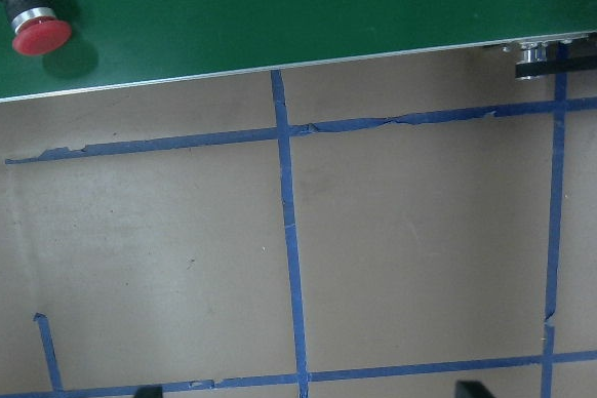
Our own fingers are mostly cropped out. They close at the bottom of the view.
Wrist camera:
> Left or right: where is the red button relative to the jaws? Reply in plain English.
Left, as far as I can tell.
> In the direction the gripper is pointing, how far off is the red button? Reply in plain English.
Roughly 18 cm.
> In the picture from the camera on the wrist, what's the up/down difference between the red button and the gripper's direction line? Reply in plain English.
Estimate: 16 cm up.
